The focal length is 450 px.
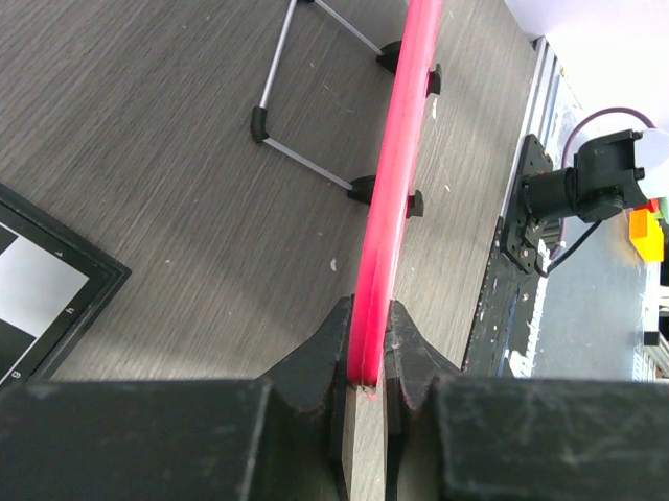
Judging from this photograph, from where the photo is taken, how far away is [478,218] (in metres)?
0.517

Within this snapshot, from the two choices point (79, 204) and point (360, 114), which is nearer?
point (79, 204)

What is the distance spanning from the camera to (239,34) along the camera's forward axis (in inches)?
13.60

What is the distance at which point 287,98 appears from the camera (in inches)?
14.42

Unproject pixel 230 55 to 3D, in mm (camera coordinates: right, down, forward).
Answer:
(-75, -143, 338)

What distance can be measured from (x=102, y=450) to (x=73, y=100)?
0.290 m

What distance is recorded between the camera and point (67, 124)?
26.7 cm

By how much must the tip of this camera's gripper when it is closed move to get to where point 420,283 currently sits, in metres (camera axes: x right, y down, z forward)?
(0.074, 0.013, 0.289)

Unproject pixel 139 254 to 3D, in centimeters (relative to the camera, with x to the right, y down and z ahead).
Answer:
(-11.6, 0.2, 28.1)

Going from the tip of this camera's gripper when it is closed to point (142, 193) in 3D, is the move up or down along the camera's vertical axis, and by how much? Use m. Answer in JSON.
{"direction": "up", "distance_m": 0.054}

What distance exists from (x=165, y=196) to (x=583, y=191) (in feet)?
1.446

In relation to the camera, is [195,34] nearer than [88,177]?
No

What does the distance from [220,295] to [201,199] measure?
0.214 ft

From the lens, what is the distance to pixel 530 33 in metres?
0.699

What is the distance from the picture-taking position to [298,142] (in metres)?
0.366

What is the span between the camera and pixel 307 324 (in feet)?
1.144

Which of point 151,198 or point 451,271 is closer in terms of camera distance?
point 151,198

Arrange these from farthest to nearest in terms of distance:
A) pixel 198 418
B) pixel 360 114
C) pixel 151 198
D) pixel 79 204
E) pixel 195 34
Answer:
pixel 360 114
pixel 195 34
pixel 151 198
pixel 79 204
pixel 198 418

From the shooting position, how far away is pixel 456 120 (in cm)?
51.4

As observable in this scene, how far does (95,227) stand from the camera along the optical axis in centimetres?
26.8

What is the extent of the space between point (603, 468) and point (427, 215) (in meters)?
0.438

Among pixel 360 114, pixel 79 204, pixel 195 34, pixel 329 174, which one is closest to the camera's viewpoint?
pixel 79 204

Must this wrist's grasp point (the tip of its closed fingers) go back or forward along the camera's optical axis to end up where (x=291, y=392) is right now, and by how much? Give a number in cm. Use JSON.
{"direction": "back", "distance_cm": 7.5}

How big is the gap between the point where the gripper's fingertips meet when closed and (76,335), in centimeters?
17.0

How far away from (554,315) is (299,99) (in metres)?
0.456

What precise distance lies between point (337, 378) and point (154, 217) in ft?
0.763

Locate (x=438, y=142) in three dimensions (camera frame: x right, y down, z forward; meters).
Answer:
(0.114, -0.118, 0.487)
